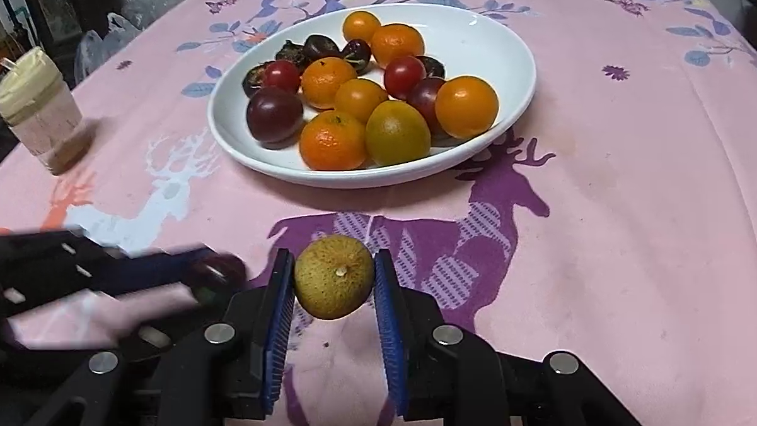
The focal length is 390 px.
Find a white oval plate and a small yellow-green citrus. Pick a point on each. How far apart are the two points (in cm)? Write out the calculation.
White oval plate: pixel (509, 49), depth ~ 28.0 cm
Small yellow-green citrus: pixel (334, 278), depth ~ 10.9 cm
Offset in the image plane ~ 18.7 cm
Depth offset = 28.0 - 10.9 = 17.1 cm
Straight-line distance = sqrt(offset in the image plane**2 + depth offset**2) = sqrt(18.7**2 + 17.1**2) = 25.3 cm
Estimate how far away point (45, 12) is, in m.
1.368
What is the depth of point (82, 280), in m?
0.137
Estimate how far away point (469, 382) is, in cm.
6.2
